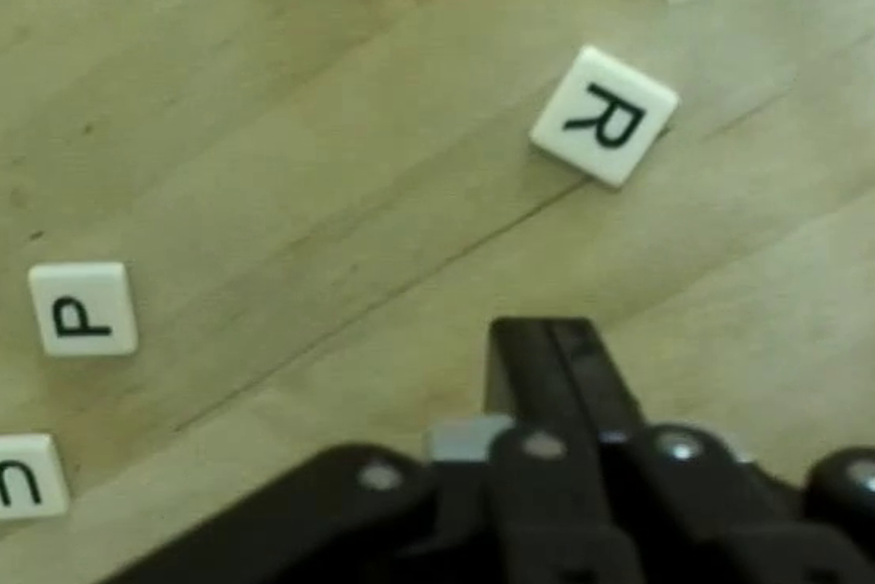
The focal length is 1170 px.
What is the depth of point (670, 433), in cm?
13.0
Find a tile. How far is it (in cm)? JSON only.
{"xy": [610, 107], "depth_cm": 20.0}
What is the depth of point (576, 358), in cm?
15.2
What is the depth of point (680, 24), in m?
0.194
